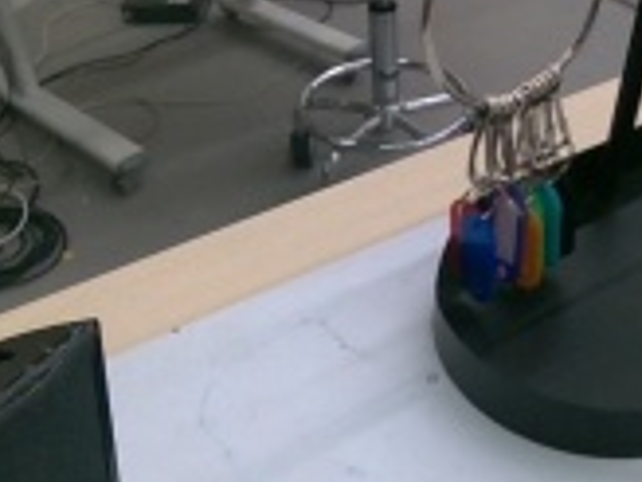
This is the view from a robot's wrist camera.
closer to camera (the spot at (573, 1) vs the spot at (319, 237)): The spot at (319, 237).
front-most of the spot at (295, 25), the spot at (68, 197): The spot at (68, 197).
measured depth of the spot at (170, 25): 7.3 feet.
